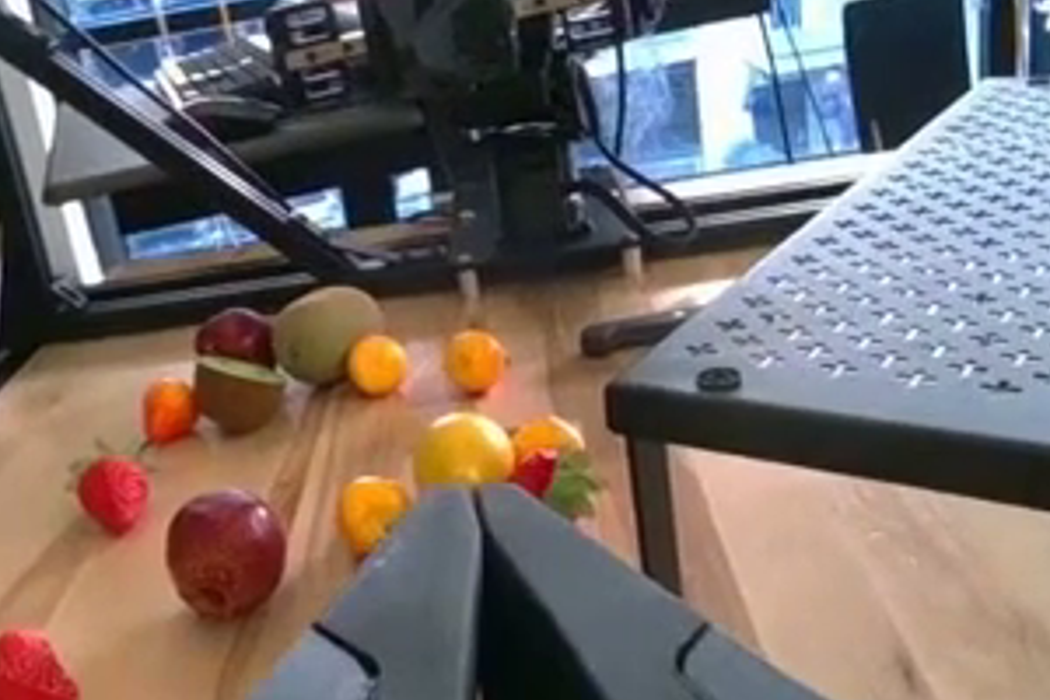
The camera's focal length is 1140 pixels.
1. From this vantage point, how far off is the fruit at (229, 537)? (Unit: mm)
428 mm
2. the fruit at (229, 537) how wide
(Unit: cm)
4.5 cm
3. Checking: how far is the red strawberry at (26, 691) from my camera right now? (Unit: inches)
15.5 in
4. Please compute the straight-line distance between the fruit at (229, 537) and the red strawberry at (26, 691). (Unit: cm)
8.9 cm
